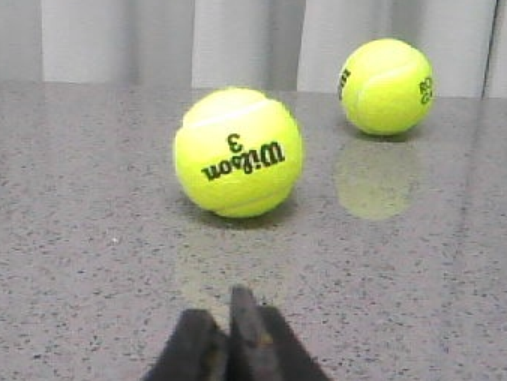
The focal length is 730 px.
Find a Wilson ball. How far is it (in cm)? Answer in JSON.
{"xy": [240, 150], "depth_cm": 35.3}
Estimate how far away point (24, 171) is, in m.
0.451
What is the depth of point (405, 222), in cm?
38.8
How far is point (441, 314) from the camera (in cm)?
30.2
